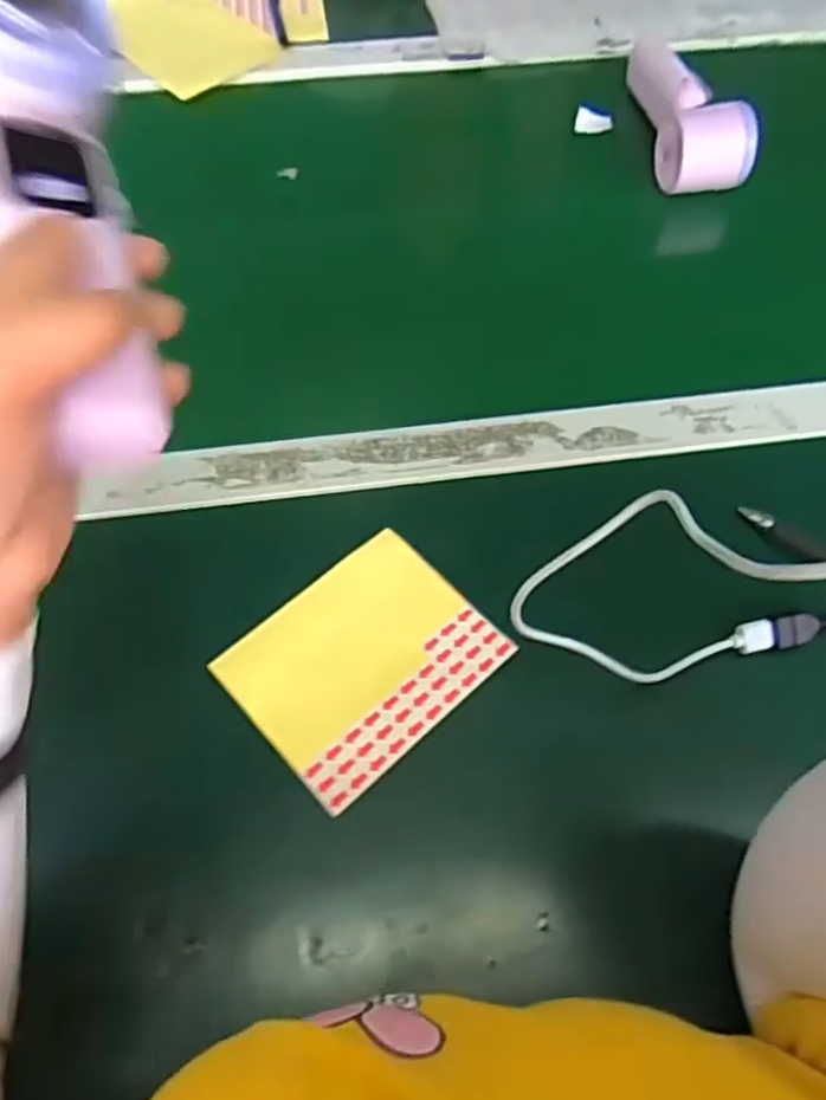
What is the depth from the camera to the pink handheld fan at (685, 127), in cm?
58.9
